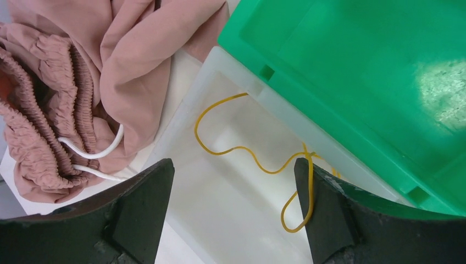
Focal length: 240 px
The side of the gripper that the pink fabric garment located at (127,37) is on is the left.
The forward offset of the pink fabric garment located at (127,37) from the gripper's fingertips along the tool axis is 9.2cm.
Along where the gripper points, the separation between its tips and the white drawstring located at (99,155) is 4.8cm.
The white drawstring located at (99,155) is positioned to the gripper's left.
